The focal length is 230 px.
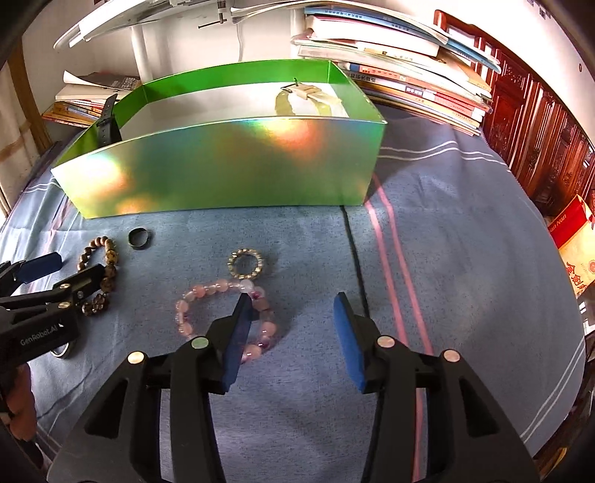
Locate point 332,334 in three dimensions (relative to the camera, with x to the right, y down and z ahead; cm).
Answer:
(2.1, 5.1, 11.8)

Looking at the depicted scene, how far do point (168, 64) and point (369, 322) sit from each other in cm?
64.3

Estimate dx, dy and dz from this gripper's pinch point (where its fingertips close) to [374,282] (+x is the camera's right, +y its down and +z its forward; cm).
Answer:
(4.9, -1.1, 0.6)

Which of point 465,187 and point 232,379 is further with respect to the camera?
point 465,187

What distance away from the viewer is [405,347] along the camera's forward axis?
0.234ft

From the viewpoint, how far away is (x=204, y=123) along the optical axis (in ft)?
0.358

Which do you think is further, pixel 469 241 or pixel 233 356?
pixel 469 241

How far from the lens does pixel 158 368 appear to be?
2.50 inches

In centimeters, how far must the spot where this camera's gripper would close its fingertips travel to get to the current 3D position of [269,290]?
1.8

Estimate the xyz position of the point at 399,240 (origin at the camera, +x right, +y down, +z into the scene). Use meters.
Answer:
(0.075, -0.001, 0.152)

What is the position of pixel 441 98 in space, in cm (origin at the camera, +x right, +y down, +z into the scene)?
(22.9, -22.3, 24.8)

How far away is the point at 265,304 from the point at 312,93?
0.588ft

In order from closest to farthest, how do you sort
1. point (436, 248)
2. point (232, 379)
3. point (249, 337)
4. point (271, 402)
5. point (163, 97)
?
point (232, 379), point (271, 402), point (249, 337), point (436, 248), point (163, 97)

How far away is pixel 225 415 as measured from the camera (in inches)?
3.53

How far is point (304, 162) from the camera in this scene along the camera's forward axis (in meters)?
0.136

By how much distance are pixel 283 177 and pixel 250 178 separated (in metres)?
0.022

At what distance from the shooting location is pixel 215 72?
22.7 centimetres

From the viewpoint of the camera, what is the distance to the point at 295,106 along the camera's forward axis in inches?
8.76

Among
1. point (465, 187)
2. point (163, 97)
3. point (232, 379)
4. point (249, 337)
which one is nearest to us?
point (232, 379)

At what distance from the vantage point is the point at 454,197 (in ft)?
0.583

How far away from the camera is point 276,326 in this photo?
0.398 ft

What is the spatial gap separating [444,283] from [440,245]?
0.106 ft

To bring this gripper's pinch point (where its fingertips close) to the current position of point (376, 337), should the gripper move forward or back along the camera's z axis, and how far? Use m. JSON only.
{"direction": "back", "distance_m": 0.050}

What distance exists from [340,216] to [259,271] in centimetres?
7.1

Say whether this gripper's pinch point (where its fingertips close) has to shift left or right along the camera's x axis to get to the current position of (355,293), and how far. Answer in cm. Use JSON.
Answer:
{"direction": "right", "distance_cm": 3.5}

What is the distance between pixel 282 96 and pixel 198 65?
389 millimetres
